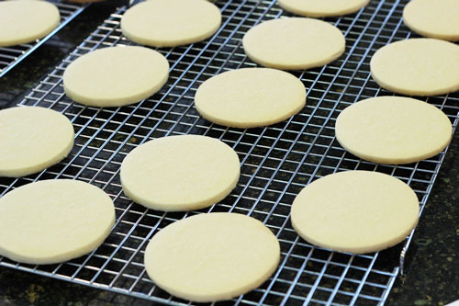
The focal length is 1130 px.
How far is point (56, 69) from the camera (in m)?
0.827
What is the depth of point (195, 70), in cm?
82.4
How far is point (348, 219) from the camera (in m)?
0.651
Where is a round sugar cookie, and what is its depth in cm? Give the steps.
Location: (212, 256)
Endpoints: (145, 263), (279, 249)
Span in pixels = sqrt((279 - 145)^2 + (263 - 249)^2) = 135 px
True span ≈ 7.5 cm
Depth = focal length * true span / span in pixels = 1130 * 7.5 / 135 = 62.8 cm
